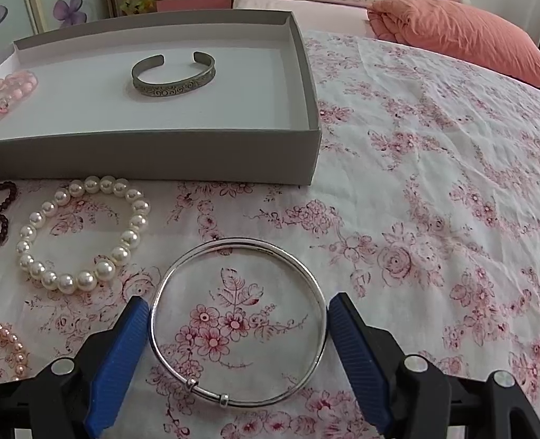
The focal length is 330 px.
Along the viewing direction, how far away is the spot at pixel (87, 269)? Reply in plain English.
The spot at pixel (87, 269) has a depth from the camera of 12.9 centimeters.
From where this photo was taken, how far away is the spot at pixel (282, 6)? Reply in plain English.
The spot at pixel (282, 6) is at a depth of 126.6 centimeters.
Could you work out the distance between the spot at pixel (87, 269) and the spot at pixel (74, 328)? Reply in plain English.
Going straight from the spot at pixel (87, 269) to the spot at pixel (74, 328) covers 2.8 centimeters.
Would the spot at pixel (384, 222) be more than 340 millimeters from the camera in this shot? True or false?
false
